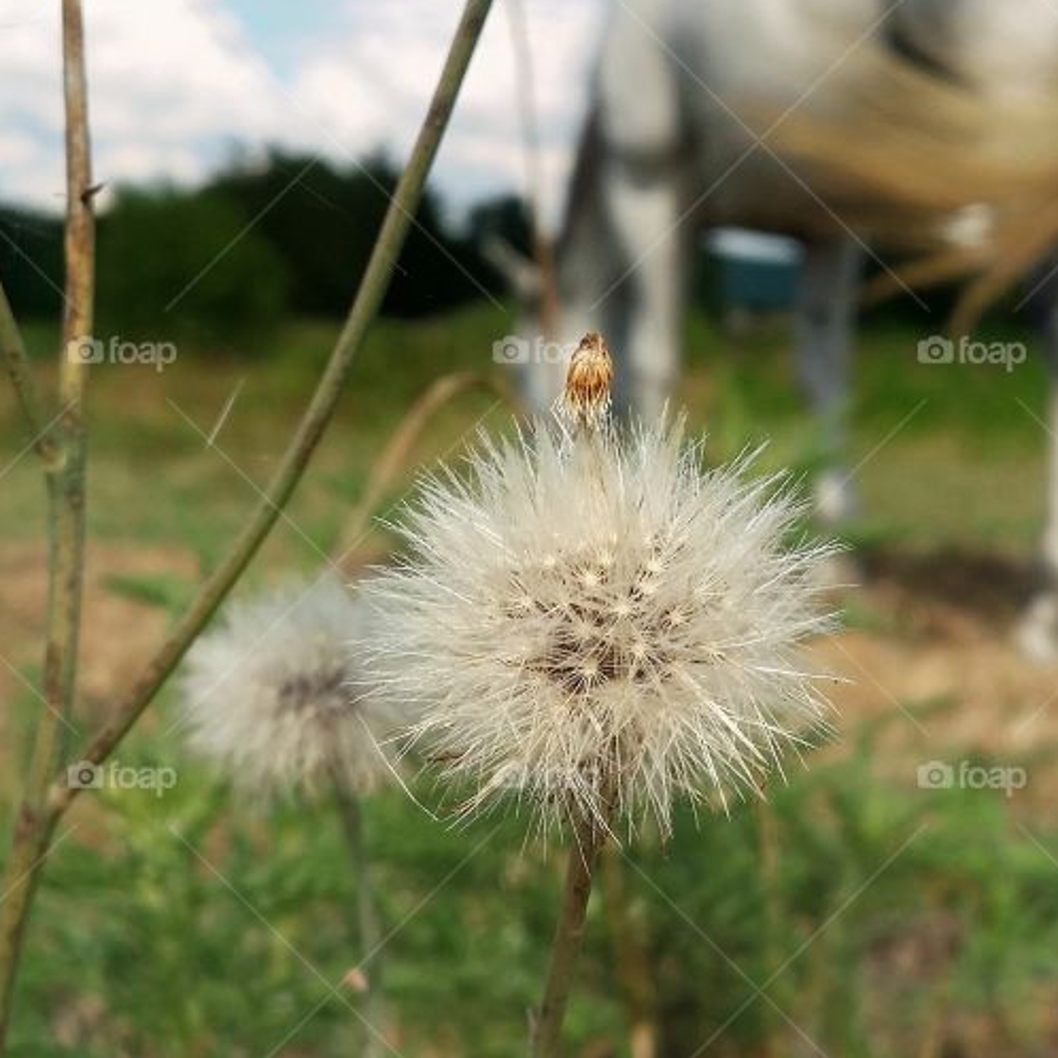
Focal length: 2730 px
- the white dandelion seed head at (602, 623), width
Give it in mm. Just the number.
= 39
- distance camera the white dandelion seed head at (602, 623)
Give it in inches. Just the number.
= 9.1
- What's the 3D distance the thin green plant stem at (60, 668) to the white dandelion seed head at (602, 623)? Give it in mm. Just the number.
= 47
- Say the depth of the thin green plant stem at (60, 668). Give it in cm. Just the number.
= 23.4
